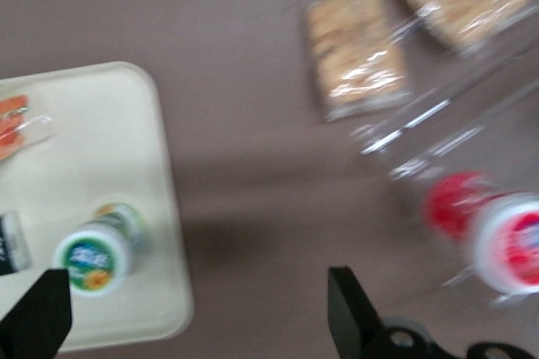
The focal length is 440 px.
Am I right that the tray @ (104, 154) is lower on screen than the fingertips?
No.
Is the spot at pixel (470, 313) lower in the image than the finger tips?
Yes.
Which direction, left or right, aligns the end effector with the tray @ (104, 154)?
Left.
